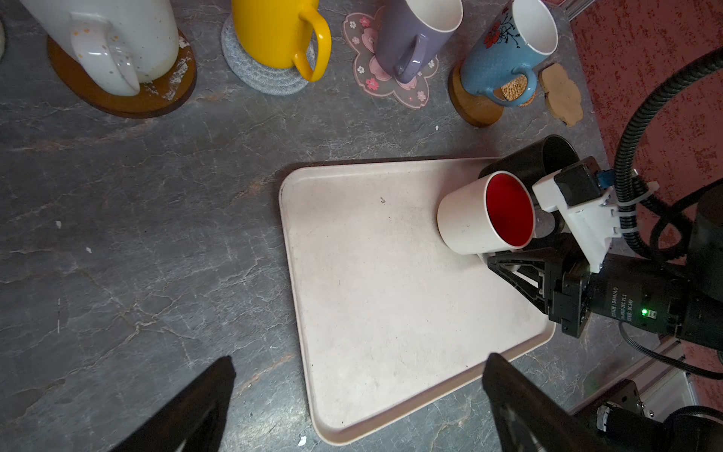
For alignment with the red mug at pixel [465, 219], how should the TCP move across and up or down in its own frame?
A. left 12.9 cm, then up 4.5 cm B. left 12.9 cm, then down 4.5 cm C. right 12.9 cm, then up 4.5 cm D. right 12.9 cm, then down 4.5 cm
D.
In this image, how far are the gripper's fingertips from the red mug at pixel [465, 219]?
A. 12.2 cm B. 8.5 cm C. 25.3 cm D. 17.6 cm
C.
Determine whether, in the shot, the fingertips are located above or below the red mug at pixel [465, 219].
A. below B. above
A.
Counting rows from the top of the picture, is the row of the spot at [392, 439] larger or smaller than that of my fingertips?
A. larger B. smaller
A.
